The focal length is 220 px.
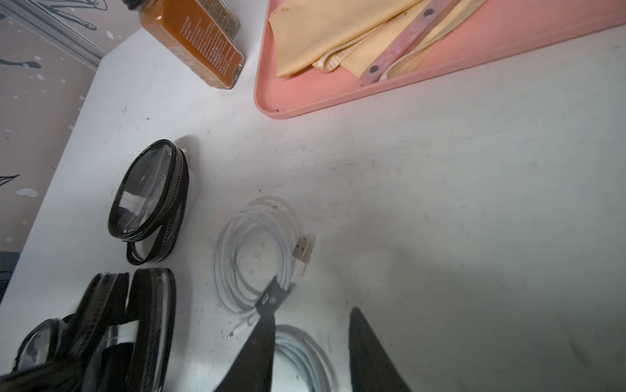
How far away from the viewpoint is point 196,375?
163mm

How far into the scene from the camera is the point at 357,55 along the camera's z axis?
0.172m

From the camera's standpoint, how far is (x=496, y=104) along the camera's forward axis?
0.411 ft

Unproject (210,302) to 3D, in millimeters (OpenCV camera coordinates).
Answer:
(-81, 82, 177)

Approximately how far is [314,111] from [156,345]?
0.196 meters

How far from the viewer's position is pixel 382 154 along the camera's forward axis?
147 millimetres

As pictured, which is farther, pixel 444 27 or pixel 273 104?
pixel 273 104

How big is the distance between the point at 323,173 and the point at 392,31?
0.110 metres

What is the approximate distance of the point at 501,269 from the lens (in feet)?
0.343

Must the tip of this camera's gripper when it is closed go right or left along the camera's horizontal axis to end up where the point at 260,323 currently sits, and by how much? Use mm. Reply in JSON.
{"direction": "left", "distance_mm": 19}

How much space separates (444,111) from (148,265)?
29.0 cm

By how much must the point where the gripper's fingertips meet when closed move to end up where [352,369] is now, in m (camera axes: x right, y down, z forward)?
(0.016, 0.015, -0.008)

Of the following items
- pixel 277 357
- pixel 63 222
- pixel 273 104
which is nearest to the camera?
pixel 277 357

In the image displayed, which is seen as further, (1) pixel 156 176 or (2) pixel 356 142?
(1) pixel 156 176

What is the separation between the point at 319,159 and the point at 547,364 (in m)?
0.150

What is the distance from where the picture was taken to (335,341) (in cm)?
12.8

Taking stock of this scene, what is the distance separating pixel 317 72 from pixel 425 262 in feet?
0.529

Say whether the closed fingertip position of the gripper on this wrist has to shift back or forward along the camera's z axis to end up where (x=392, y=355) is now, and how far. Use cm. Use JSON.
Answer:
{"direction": "forward", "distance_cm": 1.9}

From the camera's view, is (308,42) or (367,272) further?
(308,42)

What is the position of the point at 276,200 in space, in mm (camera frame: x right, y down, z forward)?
(-27, 5, 176)

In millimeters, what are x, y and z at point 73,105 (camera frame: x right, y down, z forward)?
(-581, -201, 535)

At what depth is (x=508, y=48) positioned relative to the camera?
12.5cm

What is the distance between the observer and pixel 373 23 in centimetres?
16.5

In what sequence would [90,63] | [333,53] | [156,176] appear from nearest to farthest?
[333,53]
[156,176]
[90,63]

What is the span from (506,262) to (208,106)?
0.966ft

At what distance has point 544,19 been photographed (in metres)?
0.124

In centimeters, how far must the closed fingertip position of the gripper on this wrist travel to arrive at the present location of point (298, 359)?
5.8
